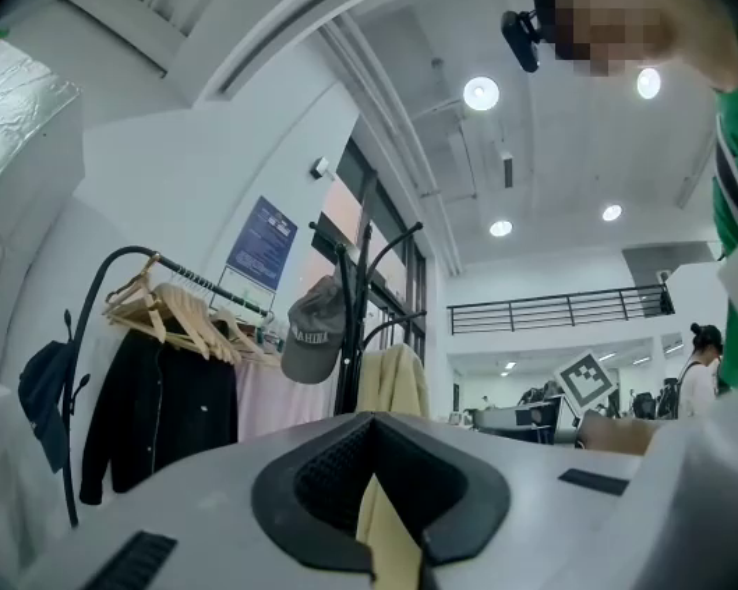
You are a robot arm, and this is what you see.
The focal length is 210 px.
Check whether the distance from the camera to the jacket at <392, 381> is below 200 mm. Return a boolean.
false
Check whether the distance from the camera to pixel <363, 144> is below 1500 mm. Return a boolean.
false
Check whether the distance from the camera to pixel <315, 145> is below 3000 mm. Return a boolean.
true
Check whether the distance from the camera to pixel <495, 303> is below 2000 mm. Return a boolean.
false
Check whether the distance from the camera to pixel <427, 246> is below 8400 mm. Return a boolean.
true
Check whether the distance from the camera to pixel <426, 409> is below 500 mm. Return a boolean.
true
